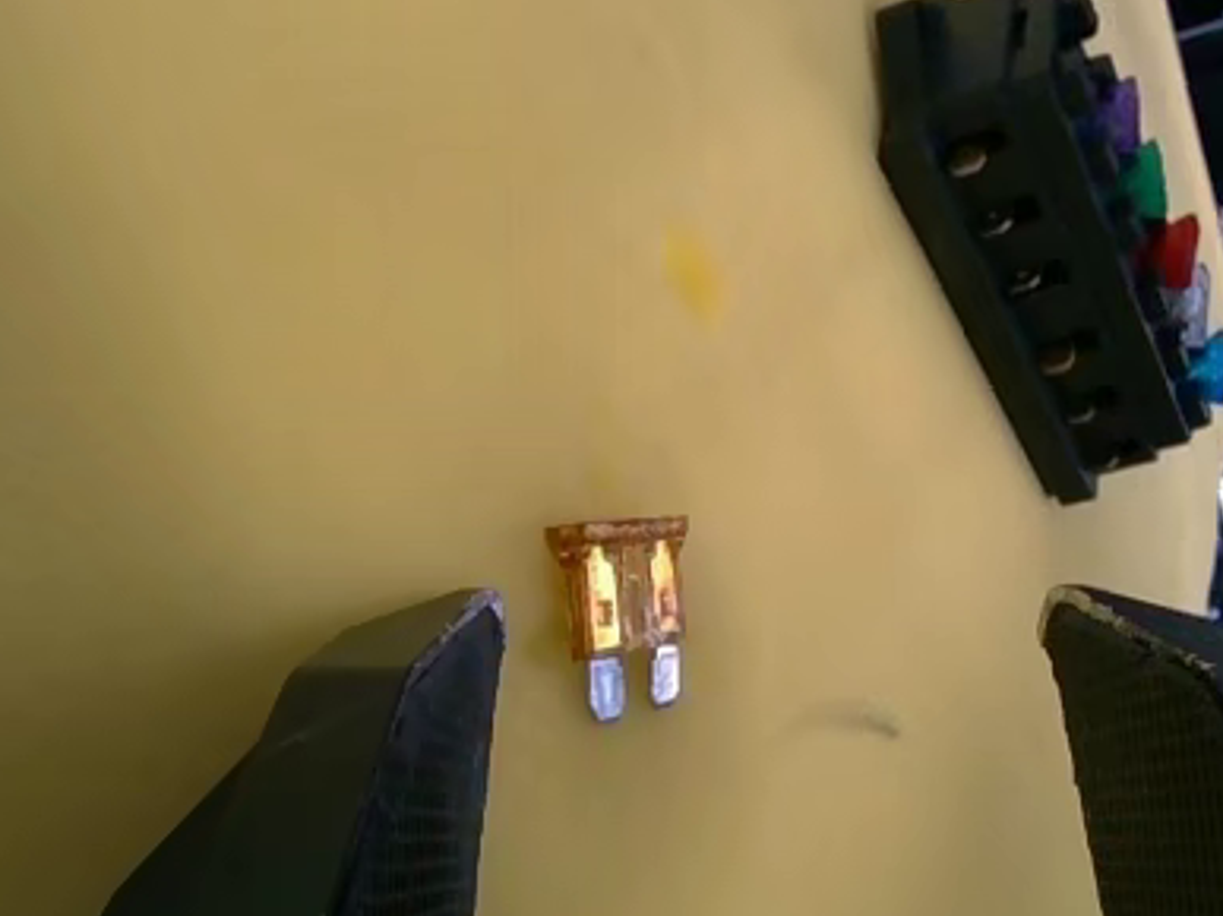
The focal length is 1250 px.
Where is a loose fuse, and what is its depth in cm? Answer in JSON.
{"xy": [624, 598], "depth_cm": 11.4}
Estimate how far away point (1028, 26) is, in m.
0.210
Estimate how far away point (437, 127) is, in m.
0.107
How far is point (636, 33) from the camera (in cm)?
14.0
